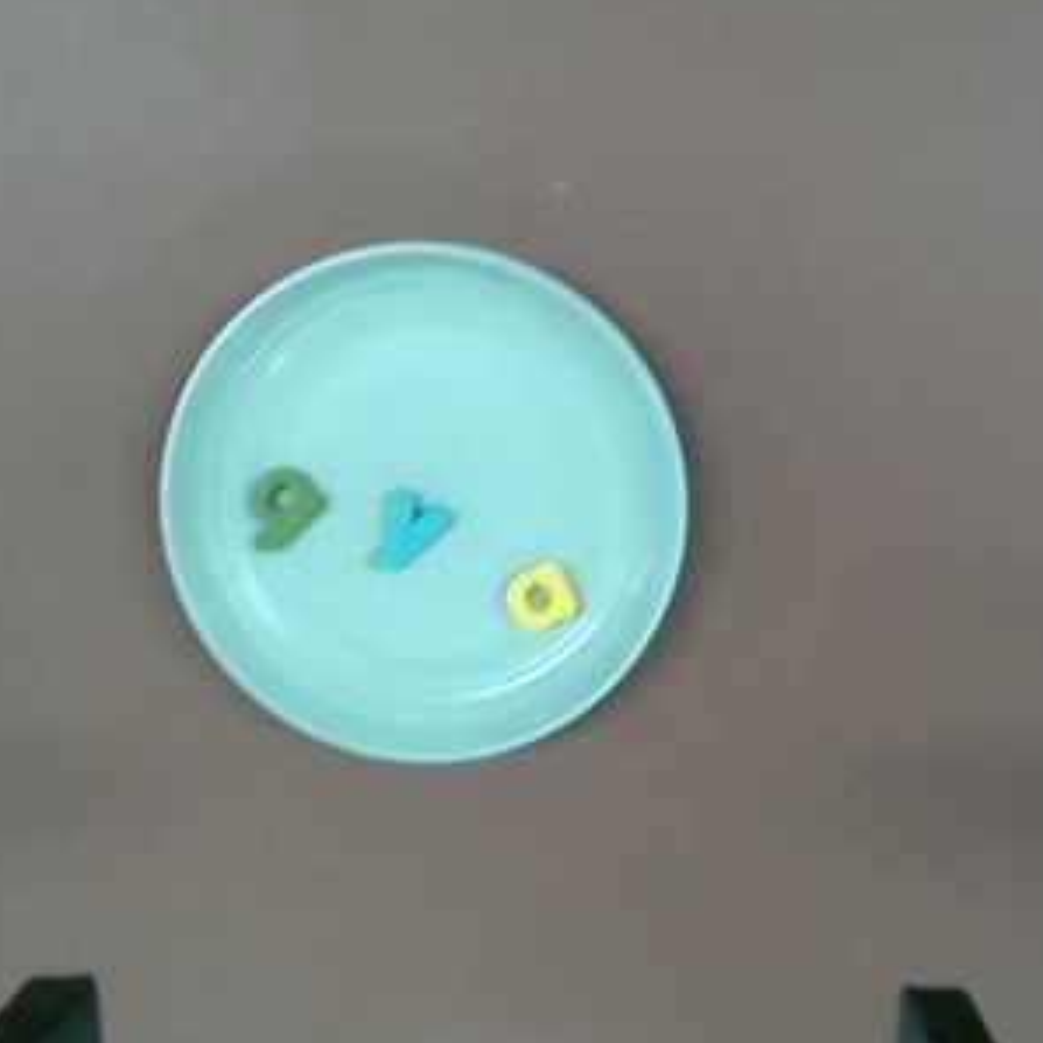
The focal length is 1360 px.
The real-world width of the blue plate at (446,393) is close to 20 cm.
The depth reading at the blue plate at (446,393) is 52 cm.
